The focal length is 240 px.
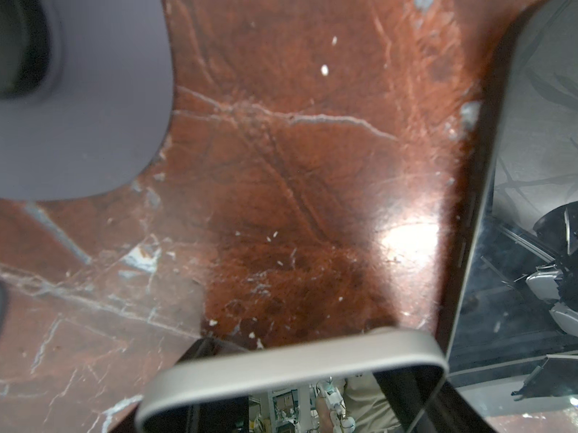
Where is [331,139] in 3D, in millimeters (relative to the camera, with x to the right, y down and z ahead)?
(12, -20, 68)

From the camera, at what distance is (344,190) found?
0.241ft

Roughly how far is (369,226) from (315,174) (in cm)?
2.4

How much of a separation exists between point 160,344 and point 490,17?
142mm

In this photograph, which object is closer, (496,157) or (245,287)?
(496,157)

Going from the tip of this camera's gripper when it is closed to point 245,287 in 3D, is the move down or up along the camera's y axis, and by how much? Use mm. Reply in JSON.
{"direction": "up", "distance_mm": 27}

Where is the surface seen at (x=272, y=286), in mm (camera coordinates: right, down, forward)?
(-6, 24, 88)

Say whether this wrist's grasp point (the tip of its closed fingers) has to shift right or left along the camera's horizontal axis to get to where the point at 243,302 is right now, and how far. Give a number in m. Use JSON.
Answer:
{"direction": "left", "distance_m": 0.022}

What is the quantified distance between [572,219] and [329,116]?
0.271ft

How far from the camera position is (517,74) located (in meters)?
0.055

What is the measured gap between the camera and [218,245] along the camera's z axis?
82 millimetres

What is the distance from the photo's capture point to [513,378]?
99 mm

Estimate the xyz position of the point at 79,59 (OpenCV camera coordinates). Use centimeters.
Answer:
(-4.9, -3.5, 6.1)

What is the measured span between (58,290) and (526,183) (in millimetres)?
154

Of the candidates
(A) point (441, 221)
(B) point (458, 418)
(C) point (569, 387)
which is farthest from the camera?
(C) point (569, 387)

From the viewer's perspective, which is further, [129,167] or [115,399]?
[115,399]

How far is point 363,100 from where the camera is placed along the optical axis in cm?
6.4

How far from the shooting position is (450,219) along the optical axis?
76 millimetres

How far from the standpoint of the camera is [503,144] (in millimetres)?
62

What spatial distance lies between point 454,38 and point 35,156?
0.371 ft

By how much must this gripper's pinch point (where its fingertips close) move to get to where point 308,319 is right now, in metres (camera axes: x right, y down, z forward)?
(0.002, -0.014, -0.001)

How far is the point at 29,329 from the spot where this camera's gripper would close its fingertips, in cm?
10.2

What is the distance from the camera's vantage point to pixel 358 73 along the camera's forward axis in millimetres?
61

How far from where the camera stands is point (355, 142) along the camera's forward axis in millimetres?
68

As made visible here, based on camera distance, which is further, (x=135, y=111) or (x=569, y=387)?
(x=569, y=387)

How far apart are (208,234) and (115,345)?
0.203 ft

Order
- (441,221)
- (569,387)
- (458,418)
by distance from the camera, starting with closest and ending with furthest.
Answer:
1. (458,418)
2. (441,221)
3. (569,387)
